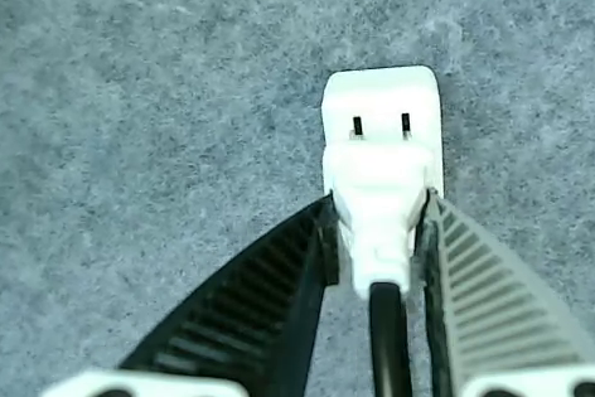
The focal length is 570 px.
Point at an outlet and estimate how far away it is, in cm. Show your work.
Location: (387, 103)
Edges: (324, 134), (440, 129)
Apparent span = sqrt((440 - 324)^2 + (134 - 129)^2) = 116 px
Real span ≈ 2.9 cm
Distance = focal length * real span / apparent span = 570 * 2.9 / 116 = 14.2 cm
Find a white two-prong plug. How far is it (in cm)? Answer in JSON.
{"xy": [382, 160], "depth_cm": 13.1}
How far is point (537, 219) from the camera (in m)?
0.17
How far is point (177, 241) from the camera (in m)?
0.18
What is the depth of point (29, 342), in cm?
19.9
